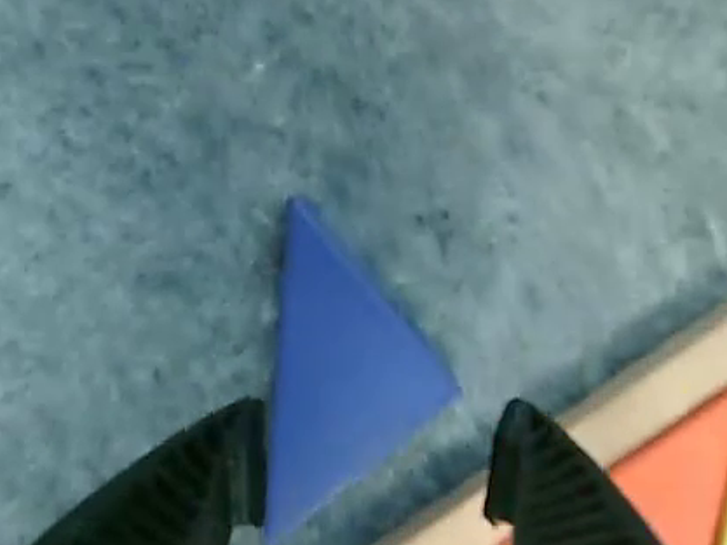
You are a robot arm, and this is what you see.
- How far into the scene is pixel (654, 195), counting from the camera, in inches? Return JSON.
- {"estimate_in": 6.0}
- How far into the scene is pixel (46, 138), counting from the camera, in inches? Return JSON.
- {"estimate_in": 5.7}
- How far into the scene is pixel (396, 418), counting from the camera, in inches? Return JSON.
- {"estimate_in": 5.7}
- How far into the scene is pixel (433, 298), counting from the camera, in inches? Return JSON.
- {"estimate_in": 6.0}
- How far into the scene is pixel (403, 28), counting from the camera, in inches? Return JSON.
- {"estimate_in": 5.8}
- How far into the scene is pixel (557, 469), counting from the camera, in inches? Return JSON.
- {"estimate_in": 4.3}
